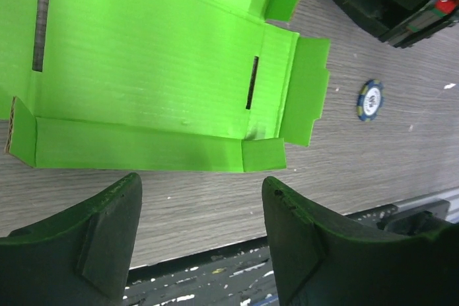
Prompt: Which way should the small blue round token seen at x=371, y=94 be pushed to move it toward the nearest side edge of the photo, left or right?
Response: right

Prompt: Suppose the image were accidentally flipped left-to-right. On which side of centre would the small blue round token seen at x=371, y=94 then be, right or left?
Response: left

